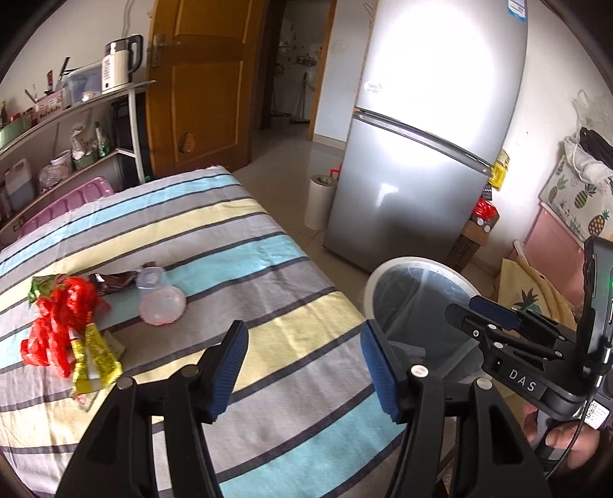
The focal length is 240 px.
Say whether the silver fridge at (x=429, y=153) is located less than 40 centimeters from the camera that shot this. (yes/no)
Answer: No.
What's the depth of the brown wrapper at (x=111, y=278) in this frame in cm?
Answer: Around 18.8 centimeters.
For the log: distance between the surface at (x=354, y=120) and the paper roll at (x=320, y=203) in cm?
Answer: Around 46.0 centimeters.
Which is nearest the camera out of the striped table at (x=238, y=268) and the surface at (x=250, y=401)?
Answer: The surface at (x=250, y=401).
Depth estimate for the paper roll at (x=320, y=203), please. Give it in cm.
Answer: Around 106.1 centimeters.
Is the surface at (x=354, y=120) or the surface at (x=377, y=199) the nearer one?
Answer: The surface at (x=354, y=120).
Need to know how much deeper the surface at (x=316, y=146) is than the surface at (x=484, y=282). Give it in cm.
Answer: Around 124.1 centimeters.
